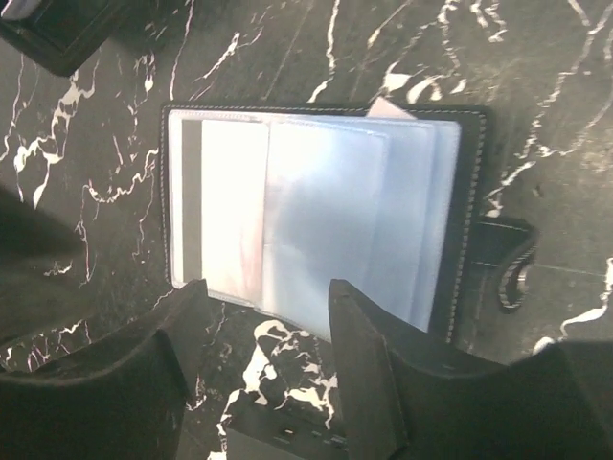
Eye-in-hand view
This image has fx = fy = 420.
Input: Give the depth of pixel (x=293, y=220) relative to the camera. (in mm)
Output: 188 mm
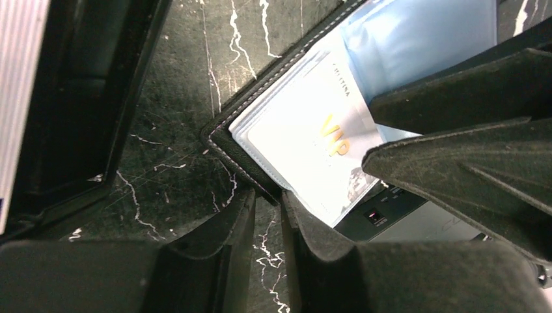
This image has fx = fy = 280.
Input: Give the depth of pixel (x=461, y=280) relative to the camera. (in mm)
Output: 31 mm
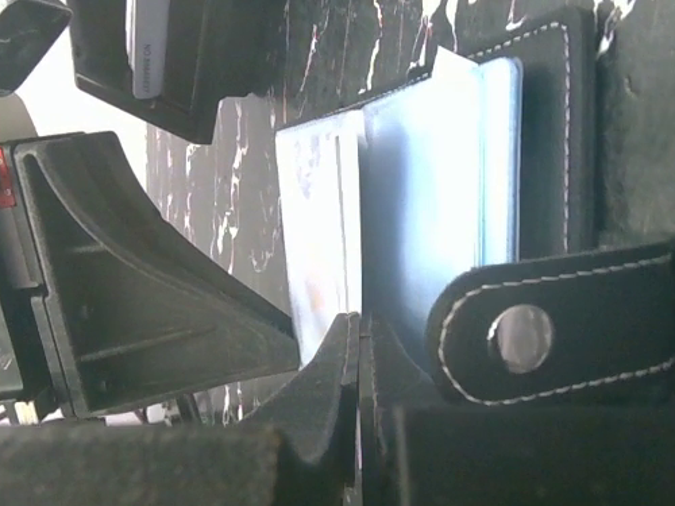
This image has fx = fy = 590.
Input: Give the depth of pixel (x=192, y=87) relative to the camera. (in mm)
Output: 260 mm
